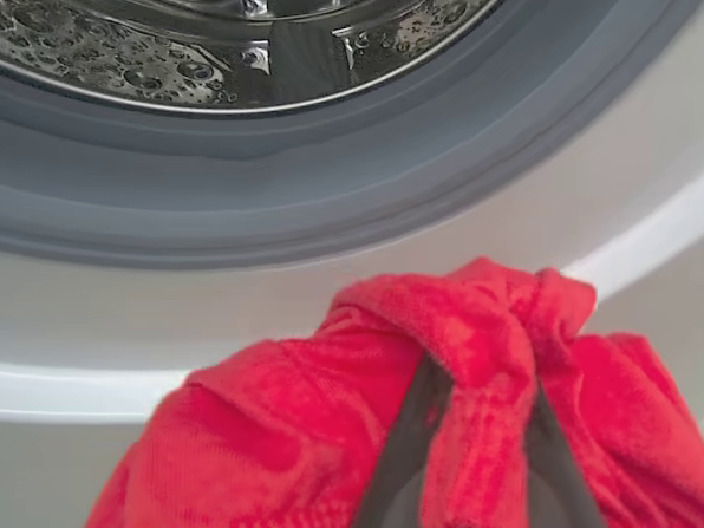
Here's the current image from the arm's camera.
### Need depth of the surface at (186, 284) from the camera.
22.2 cm

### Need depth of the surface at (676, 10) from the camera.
14.9 cm

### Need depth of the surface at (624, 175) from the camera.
19.9 cm

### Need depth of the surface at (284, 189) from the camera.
20.3 cm

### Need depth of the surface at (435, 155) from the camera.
18.8 cm

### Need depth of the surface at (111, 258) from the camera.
20.7 cm

